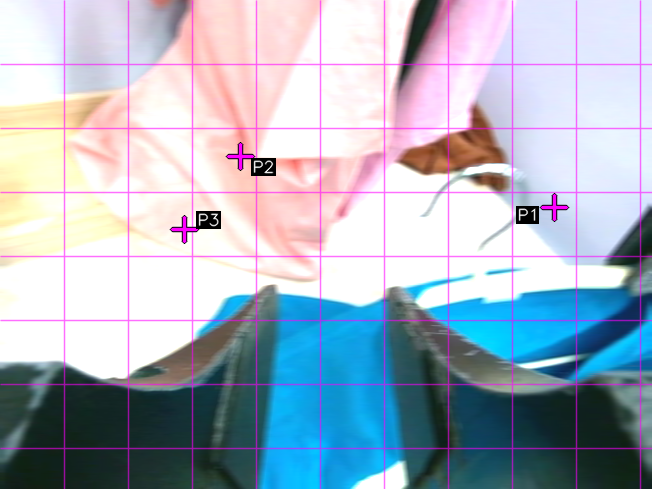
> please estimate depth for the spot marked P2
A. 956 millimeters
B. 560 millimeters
B.
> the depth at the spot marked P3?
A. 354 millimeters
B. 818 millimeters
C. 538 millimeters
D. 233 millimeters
C.
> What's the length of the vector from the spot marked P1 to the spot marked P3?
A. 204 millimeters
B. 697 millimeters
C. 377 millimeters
B.
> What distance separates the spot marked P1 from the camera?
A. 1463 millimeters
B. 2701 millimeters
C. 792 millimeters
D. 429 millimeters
C.
